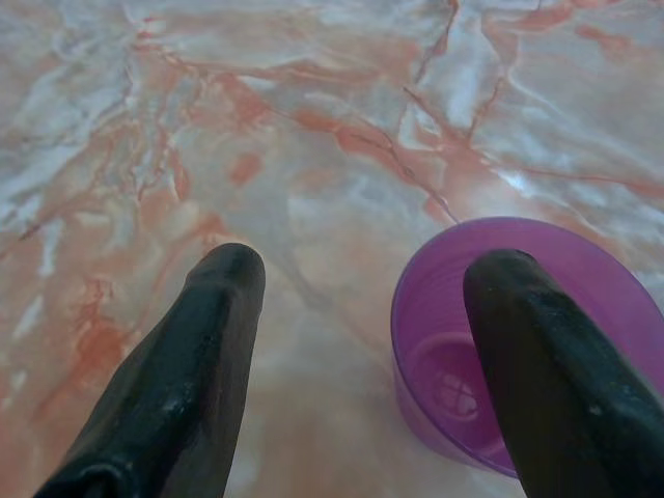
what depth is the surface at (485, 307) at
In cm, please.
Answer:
9.2
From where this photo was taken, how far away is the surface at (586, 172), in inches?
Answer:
9.5
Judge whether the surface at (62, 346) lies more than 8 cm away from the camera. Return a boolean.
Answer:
True
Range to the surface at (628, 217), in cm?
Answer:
22.4
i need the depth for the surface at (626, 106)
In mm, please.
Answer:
269
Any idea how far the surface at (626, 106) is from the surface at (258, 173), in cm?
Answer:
23.7
